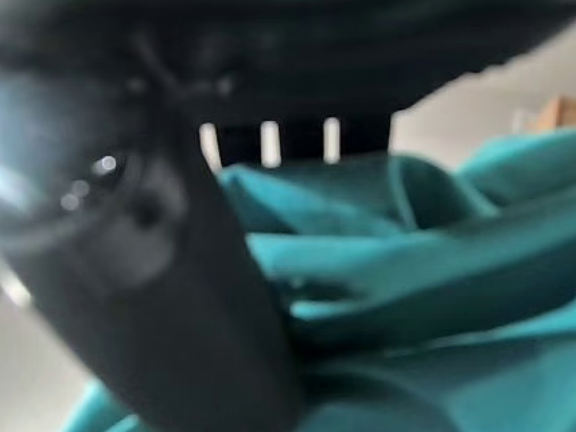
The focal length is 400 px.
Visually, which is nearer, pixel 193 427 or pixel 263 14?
pixel 263 14

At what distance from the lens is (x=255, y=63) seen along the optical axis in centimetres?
6.3

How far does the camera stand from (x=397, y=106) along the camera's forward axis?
7.5cm

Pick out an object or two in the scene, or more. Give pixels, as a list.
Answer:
- teal cloth (499, 354)

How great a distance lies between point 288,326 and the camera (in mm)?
90

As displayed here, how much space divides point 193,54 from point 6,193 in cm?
3.3

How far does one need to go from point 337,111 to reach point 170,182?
0.111 ft

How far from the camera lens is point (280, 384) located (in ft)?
0.275

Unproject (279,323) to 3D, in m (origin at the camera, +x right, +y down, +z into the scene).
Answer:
(-0.002, 0.021, 0.082)

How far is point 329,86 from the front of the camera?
69mm

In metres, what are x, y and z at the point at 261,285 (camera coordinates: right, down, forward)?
(-0.005, 0.013, 0.078)

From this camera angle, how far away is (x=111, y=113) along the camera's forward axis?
57 mm

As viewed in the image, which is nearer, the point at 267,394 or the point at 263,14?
the point at 263,14

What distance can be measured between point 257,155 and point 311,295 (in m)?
0.054

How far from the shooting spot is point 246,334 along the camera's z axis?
7.6 centimetres

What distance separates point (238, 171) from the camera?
111mm

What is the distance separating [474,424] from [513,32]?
74 millimetres
